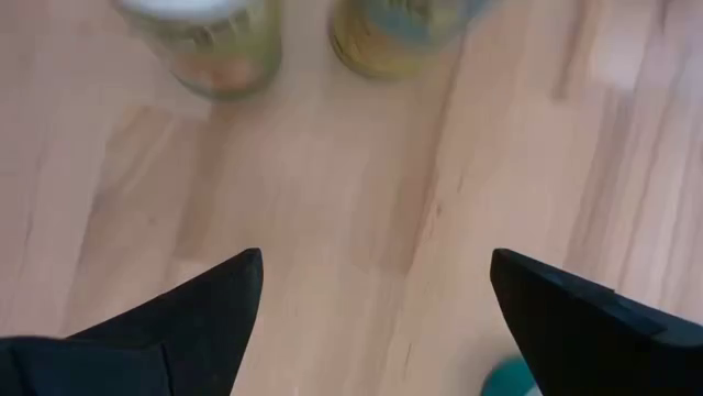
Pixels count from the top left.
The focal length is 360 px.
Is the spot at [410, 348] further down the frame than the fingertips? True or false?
true
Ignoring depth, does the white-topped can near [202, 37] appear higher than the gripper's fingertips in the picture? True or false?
true
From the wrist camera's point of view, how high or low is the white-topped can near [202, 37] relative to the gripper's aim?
0.065 metres up
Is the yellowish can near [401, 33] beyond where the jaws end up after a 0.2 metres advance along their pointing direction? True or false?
false
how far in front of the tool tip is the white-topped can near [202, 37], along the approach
0.039 metres
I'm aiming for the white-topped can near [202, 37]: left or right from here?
left
